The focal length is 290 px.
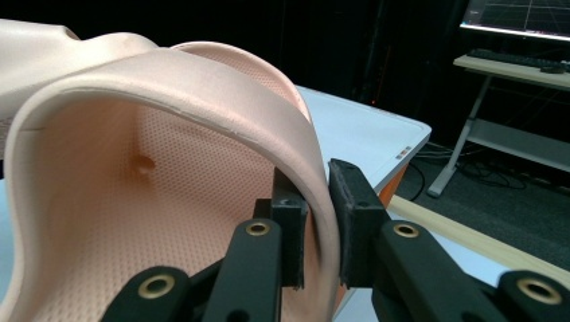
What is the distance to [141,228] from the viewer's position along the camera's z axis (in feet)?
0.516

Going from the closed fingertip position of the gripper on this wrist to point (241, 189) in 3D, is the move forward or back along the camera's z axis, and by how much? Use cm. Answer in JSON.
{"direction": "forward", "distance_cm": 6.3}

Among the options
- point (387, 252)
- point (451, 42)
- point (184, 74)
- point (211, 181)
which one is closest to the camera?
point (387, 252)

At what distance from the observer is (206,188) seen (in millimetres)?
179

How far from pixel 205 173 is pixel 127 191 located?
44 mm

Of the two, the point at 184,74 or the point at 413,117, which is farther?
the point at 413,117

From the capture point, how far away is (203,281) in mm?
64

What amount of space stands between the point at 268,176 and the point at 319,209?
0.088m

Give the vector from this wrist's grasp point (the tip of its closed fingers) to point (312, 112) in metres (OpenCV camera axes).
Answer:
(0.027, -0.069, 0.259)

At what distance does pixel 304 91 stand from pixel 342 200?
1.223ft

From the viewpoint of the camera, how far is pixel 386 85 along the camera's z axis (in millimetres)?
1958

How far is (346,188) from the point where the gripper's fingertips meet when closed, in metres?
0.029

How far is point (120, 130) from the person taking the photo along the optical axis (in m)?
0.150

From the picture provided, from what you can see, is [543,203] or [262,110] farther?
[543,203]

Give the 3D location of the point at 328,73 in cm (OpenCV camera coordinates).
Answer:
(25.2, -50.4, 167.1)

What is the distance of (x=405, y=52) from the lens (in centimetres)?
169.8

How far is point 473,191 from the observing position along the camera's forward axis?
1.759m

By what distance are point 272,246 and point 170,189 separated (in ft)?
0.425

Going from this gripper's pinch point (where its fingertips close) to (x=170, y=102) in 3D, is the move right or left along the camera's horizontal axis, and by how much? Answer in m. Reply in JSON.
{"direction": "left", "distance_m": 0.038}

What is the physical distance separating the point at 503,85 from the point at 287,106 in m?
2.001

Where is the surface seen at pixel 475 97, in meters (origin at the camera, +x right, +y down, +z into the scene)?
(1.243, -0.417, 1.893)

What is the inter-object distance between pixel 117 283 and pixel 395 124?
328 millimetres

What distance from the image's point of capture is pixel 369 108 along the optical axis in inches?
15.46

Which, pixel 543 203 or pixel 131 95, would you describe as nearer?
pixel 131 95

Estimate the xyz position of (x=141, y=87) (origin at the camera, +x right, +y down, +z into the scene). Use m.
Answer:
(-0.037, -0.019, 0.075)

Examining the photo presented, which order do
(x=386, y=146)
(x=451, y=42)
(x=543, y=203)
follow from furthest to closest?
(x=543, y=203), (x=451, y=42), (x=386, y=146)

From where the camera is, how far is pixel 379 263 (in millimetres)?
72
